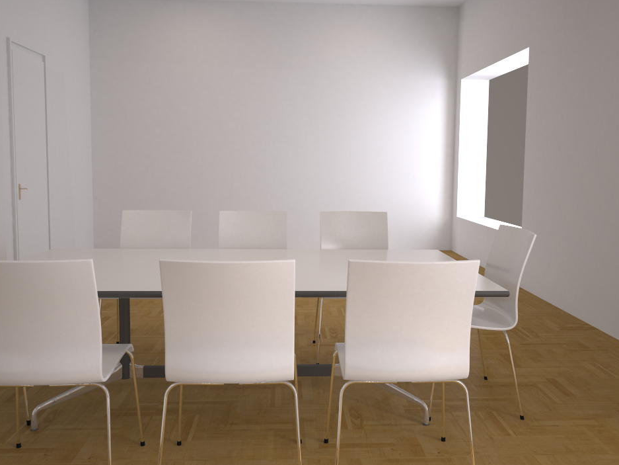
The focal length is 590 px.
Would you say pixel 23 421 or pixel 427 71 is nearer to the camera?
pixel 23 421

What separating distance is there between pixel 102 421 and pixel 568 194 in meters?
4.08

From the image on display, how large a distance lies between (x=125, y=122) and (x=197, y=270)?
6.80 meters

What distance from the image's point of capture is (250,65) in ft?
26.9

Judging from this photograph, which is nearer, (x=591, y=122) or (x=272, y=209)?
(x=591, y=122)

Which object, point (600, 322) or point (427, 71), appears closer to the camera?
point (600, 322)

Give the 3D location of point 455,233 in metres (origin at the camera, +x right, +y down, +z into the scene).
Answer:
(2.11, 0.02, 8.42)

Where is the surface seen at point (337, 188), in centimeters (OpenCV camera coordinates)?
(41, -63, 847)

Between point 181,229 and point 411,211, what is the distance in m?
5.10

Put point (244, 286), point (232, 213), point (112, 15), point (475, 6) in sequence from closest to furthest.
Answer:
point (244, 286) < point (232, 213) < point (475, 6) < point (112, 15)

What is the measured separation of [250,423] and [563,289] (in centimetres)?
340

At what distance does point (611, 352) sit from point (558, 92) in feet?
7.88

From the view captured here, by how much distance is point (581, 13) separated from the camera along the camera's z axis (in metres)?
4.78

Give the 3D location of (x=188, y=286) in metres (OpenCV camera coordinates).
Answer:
(-0.42, 0.19, 2.07)

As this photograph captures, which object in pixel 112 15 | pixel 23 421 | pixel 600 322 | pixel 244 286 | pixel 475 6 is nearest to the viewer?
pixel 244 286

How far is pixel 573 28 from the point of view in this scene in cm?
492

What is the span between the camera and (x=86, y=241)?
8.14 m

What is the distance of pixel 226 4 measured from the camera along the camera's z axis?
8104mm

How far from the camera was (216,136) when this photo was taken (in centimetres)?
832

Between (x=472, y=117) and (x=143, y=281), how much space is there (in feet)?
21.6

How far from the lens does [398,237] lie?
28.2ft

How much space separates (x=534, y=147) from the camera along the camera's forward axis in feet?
18.8

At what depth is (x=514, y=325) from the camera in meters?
2.93
